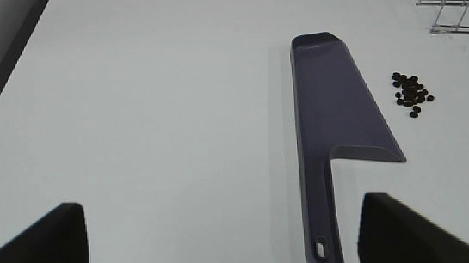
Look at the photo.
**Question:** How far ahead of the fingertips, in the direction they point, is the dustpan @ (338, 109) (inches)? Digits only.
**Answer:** 13.2

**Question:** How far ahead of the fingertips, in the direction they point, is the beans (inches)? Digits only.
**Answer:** 14.3

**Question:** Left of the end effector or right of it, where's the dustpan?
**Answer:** right

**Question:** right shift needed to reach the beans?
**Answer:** Yes

